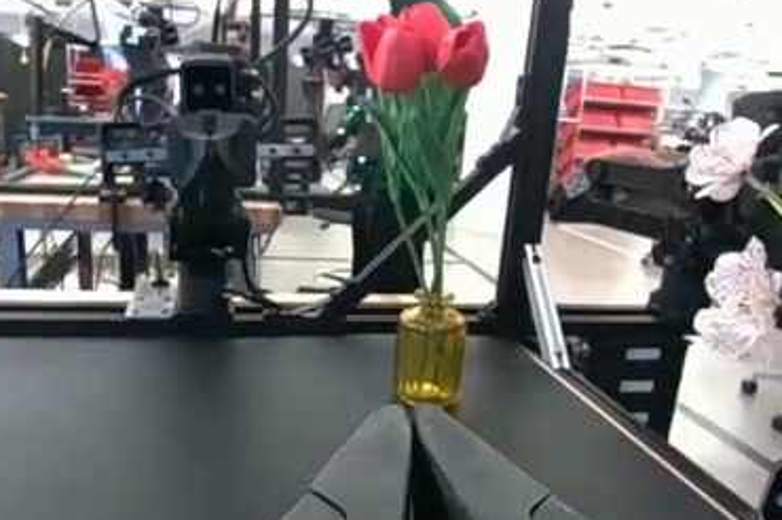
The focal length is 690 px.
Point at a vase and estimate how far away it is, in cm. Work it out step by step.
Position in the image: (434, 328)
Edges: (395, 347), (463, 351)
Size in pixels = √((463 - 395)² + (351 - 347)²) = 68 px
Actual size ≈ 5.9 cm
Depth = focal length · actual size / size in pixels = 690 · 5.9 / 68 = 59.9 cm
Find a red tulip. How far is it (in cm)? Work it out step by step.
Position in the image: (461, 56)
Edges: (463, 26), (463, 89)
Size in pixels = 89 - 26 = 63 px
Actual size ≈ 3.8 cm
Depth = focal length · actual size / size in pixels = 690 · 3.8 / 63 = 41.6 cm
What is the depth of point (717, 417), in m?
2.631
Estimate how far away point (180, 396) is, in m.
0.600
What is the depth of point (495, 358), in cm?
73.2
